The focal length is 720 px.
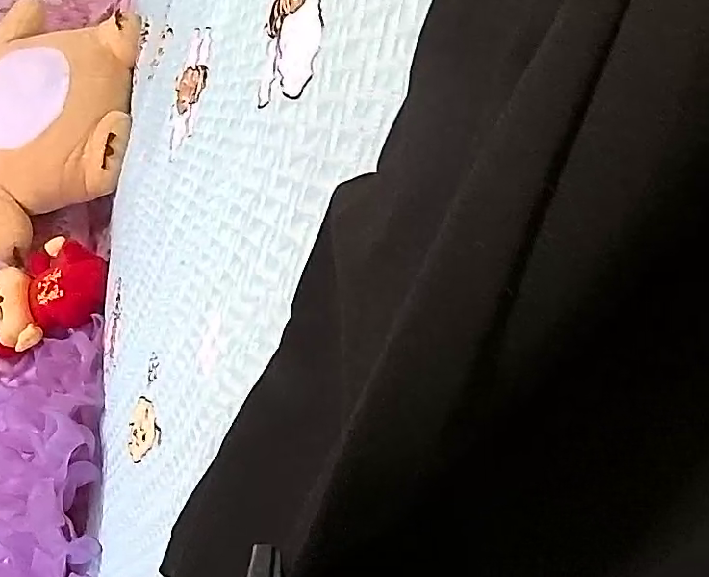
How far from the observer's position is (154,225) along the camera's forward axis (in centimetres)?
76.3

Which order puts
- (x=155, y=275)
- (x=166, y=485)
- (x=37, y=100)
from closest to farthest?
(x=166, y=485)
(x=155, y=275)
(x=37, y=100)

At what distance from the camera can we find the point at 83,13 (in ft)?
5.505

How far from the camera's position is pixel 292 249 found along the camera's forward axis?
38.1cm

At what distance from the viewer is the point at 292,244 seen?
382 millimetres

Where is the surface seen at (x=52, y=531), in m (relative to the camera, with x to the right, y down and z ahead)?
(-0.397, 0.310, 0.847)

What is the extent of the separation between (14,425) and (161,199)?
1.707ft

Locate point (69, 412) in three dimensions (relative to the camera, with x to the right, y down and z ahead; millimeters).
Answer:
(-389, 163, 920)

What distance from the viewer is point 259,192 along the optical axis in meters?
0.447

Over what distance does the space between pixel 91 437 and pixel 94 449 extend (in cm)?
2.1

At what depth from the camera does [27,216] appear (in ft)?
4.174

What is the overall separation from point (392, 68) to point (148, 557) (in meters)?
0.511

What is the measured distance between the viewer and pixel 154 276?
723mm

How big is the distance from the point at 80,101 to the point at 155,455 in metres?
0.842

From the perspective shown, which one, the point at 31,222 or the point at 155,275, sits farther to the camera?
the point at 31,222

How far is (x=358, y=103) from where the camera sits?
1.065 feet

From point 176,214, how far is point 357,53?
0.375 m

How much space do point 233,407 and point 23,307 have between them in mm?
863

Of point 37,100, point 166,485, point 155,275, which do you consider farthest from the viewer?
point 37,100

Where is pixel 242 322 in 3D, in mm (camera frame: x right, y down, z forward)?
(-69, 20, 445)

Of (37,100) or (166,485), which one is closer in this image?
(166,485)

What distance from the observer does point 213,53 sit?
2.100ft
